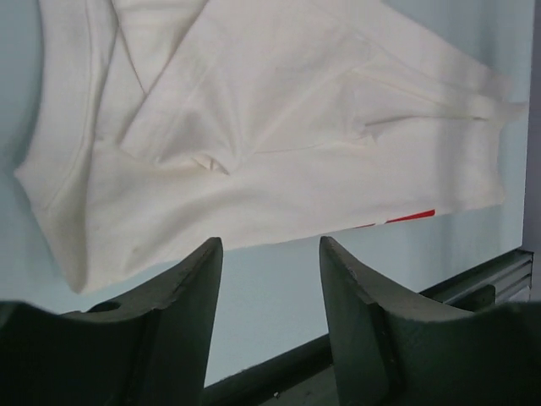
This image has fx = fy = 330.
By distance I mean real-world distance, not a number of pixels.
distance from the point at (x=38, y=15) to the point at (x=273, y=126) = 171 millimeters.
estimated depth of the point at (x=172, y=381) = 76 millimeters.
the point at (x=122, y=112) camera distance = 215 millimeters.
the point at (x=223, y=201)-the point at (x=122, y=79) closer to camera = The point at (x=122, y=79).
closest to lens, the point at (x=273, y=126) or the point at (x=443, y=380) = The point at (x=443, y=380).
